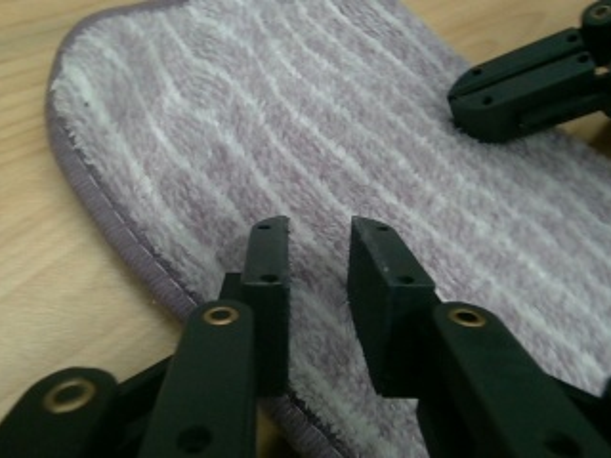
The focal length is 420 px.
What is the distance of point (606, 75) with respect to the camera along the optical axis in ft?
0.419

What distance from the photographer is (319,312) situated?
0.319 feet

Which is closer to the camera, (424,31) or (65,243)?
(65,243)

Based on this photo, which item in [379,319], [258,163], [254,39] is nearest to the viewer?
[379,319]

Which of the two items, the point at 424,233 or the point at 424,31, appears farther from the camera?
the point at 424,31

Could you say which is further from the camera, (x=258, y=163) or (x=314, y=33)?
(x=314, y=33)

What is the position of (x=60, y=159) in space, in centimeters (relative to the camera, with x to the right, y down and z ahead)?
(-6.8, -1.9, 11.0)

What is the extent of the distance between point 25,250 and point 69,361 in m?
0.032

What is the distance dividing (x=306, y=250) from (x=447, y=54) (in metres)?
0.113

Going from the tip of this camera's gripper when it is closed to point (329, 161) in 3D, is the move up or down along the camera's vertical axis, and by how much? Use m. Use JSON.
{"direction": "up", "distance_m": 0.029}

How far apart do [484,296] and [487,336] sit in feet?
0.184

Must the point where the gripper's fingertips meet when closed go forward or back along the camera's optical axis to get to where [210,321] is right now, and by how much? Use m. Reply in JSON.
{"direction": "back", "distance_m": 0.049}

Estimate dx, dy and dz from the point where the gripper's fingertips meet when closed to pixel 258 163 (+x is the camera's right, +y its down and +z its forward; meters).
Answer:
(-0.016, -0.027, 0.010)

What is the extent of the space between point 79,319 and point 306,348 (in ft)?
0.185

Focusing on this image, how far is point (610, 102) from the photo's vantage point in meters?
0.128

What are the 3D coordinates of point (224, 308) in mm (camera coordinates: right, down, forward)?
(-13, 13, 67)

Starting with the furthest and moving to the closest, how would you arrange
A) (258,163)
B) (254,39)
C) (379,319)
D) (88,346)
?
(254,39)
(258,163)
(88,346)
(379,319)

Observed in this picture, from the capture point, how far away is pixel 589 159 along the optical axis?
6.58 inches

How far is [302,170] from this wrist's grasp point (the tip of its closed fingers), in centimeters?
2.9

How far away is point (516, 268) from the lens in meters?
0.135

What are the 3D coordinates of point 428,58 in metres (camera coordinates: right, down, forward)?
(0.047, -0.066, 0.164)

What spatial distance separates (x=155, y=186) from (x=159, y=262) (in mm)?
24

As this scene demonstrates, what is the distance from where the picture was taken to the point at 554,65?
13.4 centimetres

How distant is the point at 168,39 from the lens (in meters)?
0.136

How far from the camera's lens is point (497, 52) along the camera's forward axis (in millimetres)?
198

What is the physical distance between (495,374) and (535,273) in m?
0.095

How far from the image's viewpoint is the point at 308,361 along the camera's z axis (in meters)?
0.091
